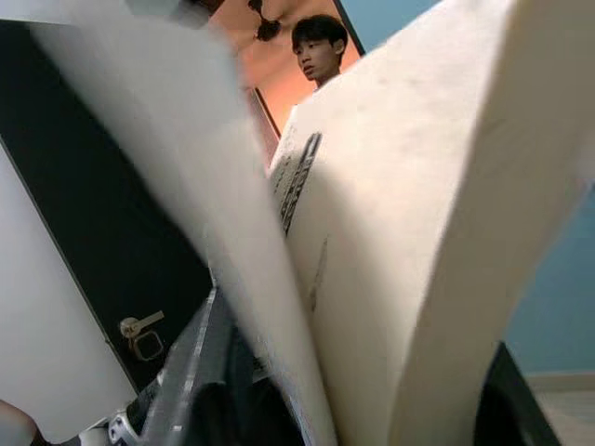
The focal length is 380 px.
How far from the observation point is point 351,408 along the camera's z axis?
0.202ft

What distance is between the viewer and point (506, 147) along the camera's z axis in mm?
50

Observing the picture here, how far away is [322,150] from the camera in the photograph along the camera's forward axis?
99 millimetres

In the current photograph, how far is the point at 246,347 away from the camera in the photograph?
68mm

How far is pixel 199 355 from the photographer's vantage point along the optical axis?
0.065 m

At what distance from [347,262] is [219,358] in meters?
0.027

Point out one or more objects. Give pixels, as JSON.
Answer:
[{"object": "pages", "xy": [419, 232]}, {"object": "dark door", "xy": [111, 232]}, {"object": "person", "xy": [320, 46]}]

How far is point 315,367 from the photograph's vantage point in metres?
0.066

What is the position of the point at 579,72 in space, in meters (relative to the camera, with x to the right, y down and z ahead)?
(0.036, -0.018, 0.048)

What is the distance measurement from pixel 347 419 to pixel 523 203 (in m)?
0.044

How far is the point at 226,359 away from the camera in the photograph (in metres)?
0.064

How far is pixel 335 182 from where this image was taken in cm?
8.2

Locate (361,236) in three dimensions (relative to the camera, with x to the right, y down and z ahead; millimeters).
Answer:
(11, 3, 65)
